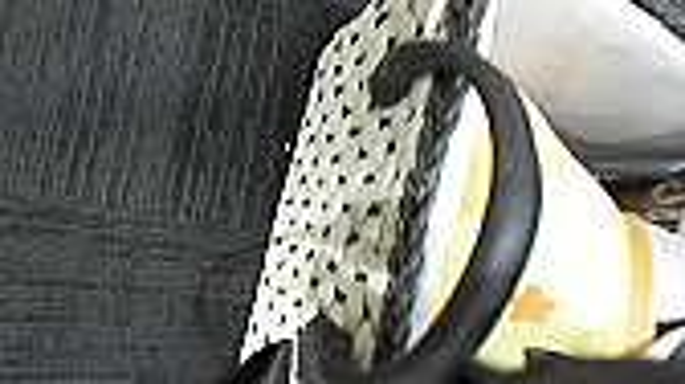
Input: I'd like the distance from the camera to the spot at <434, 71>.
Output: 0.14 m
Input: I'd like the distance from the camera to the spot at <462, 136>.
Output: 0.14 m
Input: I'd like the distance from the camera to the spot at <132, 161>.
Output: 0.24 m
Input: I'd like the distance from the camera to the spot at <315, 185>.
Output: 0.23 m
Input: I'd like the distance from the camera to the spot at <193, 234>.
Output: 0.26 m
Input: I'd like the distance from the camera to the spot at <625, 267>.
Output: 0.20 m
